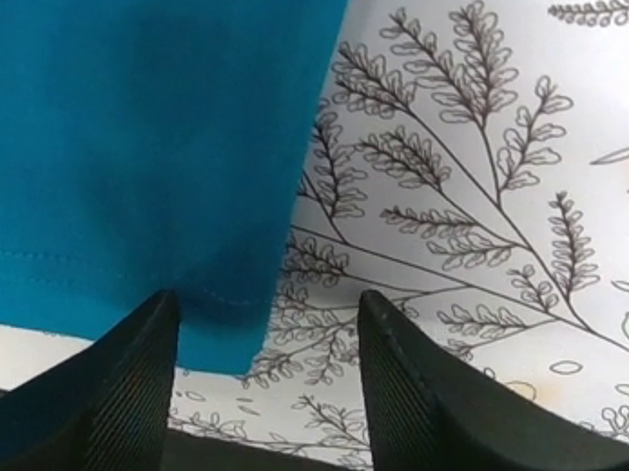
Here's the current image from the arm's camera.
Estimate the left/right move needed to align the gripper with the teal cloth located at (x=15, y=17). 4.0 cm left
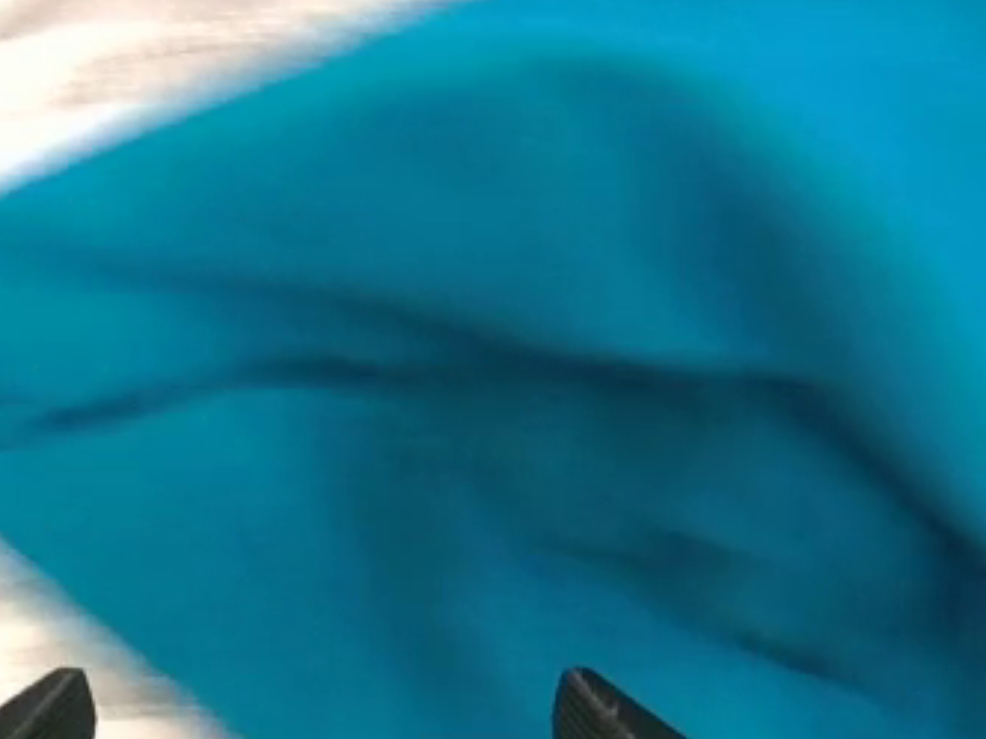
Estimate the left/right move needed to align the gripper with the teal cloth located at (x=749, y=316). 6.6 cm right
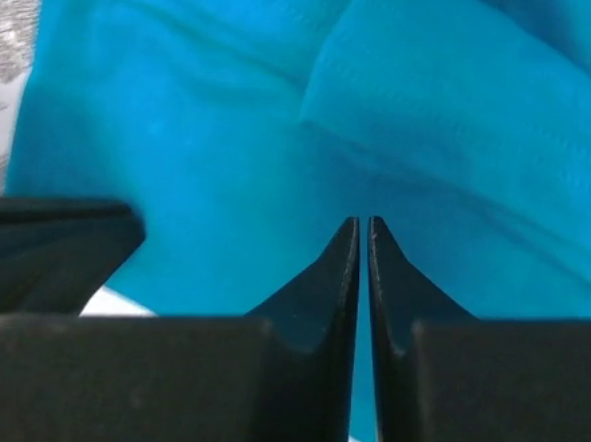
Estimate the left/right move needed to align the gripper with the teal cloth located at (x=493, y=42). 3.2 cm right
